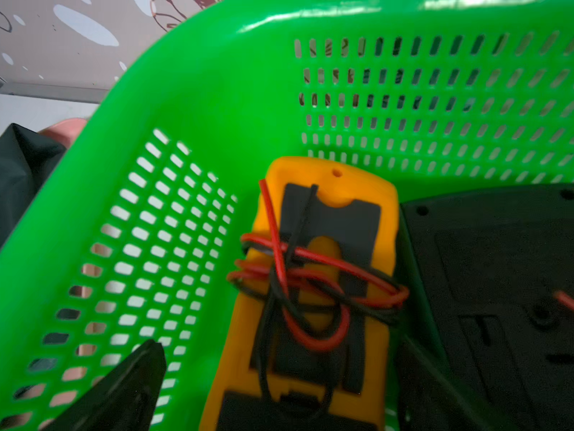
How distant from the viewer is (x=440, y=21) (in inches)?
3.51

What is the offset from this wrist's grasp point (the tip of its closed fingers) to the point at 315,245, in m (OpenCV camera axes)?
(0.015, -0.039, 0.001)

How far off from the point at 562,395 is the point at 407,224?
0.229 feet

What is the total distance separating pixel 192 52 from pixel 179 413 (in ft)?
0.516

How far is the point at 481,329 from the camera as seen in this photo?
95mm

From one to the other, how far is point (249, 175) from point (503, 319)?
0.131 meters

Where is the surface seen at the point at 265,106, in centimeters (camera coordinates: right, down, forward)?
(-1.1, -5.3, 12.5)

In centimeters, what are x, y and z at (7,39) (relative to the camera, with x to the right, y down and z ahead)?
(-35.1, -20.5, 28.5)

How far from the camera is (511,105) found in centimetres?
10.7

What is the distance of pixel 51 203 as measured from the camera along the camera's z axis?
77 millimetres

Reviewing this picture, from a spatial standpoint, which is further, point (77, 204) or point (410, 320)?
point (410, 320)

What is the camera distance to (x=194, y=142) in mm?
115

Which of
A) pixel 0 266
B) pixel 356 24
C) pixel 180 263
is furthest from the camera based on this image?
pixel 180 263

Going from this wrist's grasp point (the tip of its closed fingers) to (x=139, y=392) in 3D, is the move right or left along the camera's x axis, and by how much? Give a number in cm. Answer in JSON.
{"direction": "left", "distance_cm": 4.7}

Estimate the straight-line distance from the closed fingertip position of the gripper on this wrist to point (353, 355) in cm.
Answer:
2.9

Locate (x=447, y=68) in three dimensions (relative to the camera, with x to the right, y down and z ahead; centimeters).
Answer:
(6.4, -5.6, 10.0)

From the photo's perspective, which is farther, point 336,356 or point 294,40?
point 294,40

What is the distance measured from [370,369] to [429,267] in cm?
5.0

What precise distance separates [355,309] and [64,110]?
0.352 meters

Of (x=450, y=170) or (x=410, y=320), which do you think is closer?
(x=410, y=320)

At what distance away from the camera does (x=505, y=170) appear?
0.417ft

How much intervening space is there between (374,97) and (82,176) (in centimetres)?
12.4

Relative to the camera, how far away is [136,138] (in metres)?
0.092

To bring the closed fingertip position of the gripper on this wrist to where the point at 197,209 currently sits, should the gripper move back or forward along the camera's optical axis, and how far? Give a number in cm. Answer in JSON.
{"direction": "forward", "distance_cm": 2.9}

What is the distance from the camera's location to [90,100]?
28.1cm

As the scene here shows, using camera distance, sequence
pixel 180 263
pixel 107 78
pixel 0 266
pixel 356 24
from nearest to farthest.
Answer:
1. pixel 0 266
2. pixel 356 24
3. pixel 180 263
4. pixel 107 78

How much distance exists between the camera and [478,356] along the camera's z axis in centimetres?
9.2
